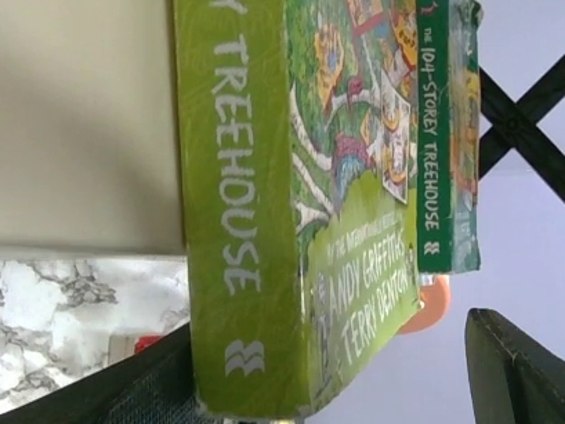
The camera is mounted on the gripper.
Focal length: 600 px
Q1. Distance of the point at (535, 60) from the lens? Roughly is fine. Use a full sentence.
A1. The point at (535, 60) lies at roughly 75 centimeters from the camera.

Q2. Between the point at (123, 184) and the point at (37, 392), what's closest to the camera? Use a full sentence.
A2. Comparing the point at (123, 184) and the point at (37, 392), the smaller distance from the camera belongs to the point at (123, 184).

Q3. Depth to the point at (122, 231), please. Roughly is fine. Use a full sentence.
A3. The distance between the lens and the point at (122, 231) is 10 centimeters.

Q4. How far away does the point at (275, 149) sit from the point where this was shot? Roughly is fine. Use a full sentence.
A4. Looking through the camera, the point at (275, 149) is about 11 centimeters away.

